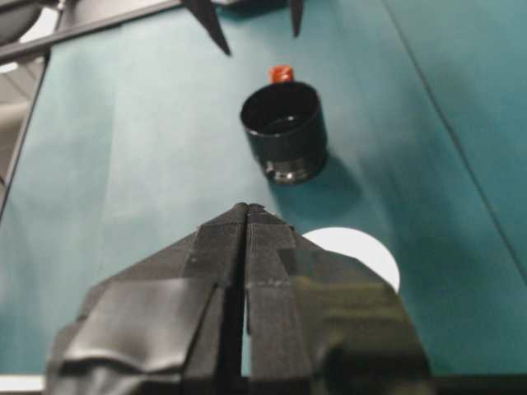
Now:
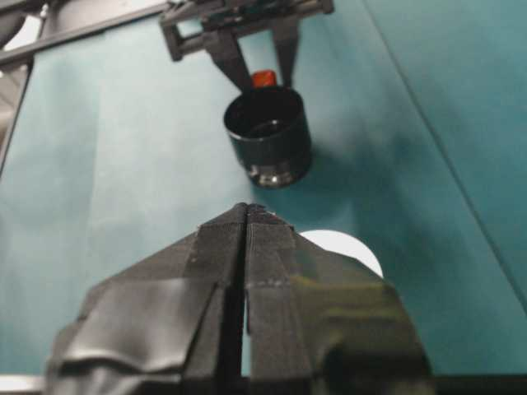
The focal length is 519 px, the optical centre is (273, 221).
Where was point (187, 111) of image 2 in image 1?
[202, 106]
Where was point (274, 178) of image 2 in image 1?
[289, 175]
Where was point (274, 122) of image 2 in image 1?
[291, 118]
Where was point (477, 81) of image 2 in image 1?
[496, 80]
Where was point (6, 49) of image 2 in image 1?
[21, 41]
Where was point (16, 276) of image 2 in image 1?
[31, 267]
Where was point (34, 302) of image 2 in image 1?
[48, 294]
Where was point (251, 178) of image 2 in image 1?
[266, 174]
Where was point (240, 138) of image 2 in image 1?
[256, 134]
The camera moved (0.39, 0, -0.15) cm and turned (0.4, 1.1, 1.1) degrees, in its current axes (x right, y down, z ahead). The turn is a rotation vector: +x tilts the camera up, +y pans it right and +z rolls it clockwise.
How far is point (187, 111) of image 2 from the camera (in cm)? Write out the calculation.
Same point in image 1: (202, 106)
Lens distortion: small
Without the rotation = (202, 106) rotated by (-0.4, -1.1, -1.1) degrees = (190, 111)
Shift in x = 190 - 187 = 3 px, too small to triangulate
Depth by eye ≈ 57.3 cm
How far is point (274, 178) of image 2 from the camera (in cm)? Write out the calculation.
Same point in image 1: (289, 175)
Lens distortion: small
Without the rotation = (289, 175) rotated by (-0.4, -1.1, -1.1) degrees = (278, 178)
Shift in x = 278 - 274 = 4 px, too small to triangulate
Depth by eye ≈ 46.3 cm
